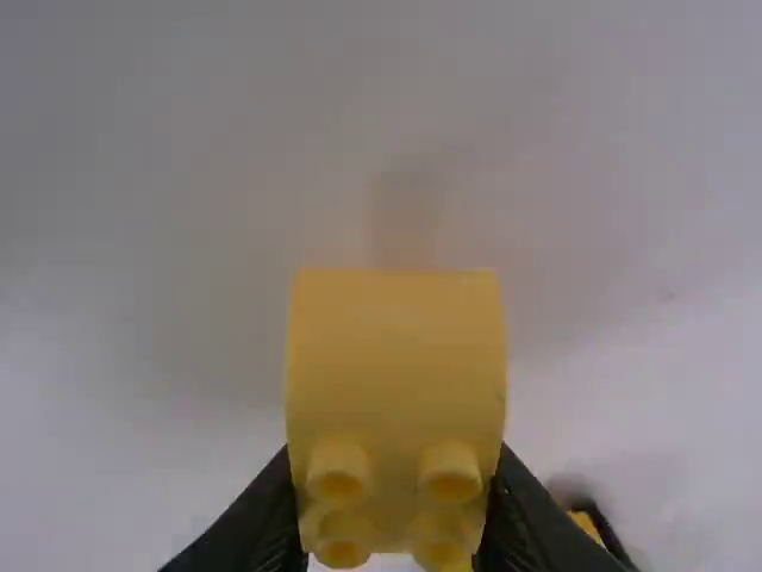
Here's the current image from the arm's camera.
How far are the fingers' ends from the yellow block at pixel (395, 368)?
About 3.8 centimetres.
